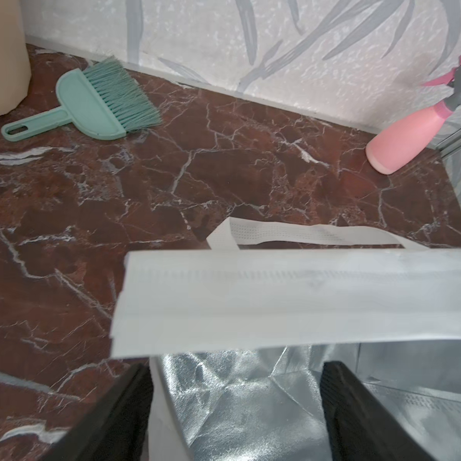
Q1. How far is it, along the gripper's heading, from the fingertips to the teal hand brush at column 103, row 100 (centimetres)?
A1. 36.3 cm

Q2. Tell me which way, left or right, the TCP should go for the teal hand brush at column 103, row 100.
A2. left

